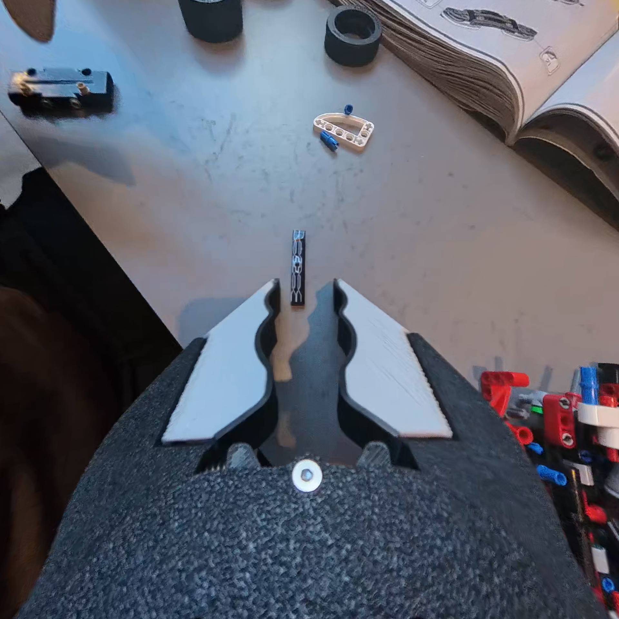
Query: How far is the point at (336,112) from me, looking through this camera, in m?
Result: 0.190 metres
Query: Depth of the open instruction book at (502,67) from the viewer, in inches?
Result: 6.7 inches
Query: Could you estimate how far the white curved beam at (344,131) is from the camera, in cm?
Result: 18.2 centimetres
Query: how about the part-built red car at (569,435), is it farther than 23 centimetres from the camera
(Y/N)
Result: N
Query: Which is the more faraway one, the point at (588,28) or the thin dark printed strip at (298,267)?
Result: the point at (588,28)
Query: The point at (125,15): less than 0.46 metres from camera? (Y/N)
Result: Y
